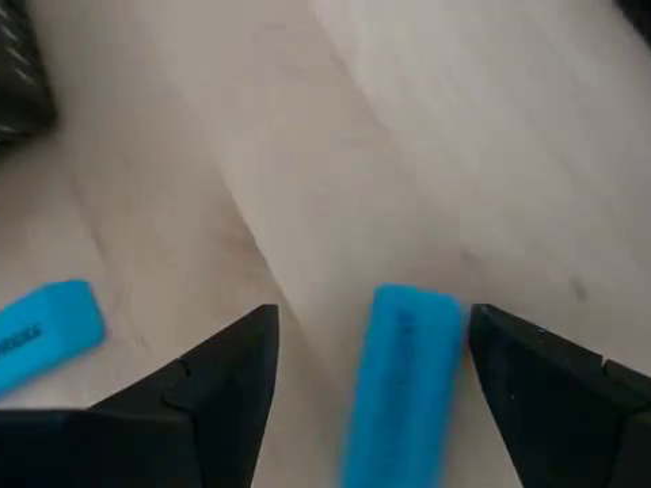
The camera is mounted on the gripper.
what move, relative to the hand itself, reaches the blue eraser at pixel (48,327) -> Left: 3.8 in / down: 0.6 in / forward: 0.8 in.
